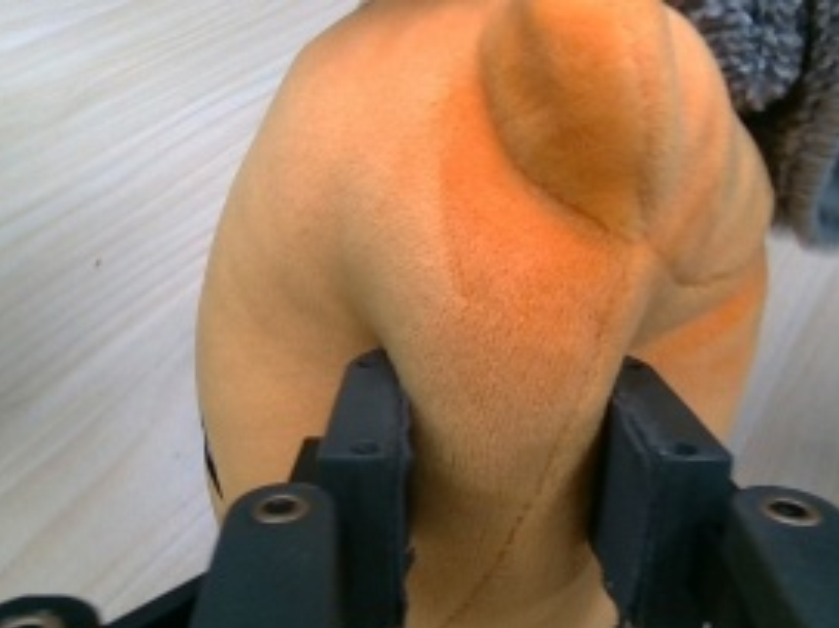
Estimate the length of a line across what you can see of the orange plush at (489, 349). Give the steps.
Real size ≈ 10.3 cm
Edges: (199, 349), (753, 349)
Size in pixels = 753 − 199 = 554 px
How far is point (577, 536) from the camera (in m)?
0.096
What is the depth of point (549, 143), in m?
0.079
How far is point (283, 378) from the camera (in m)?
0.114
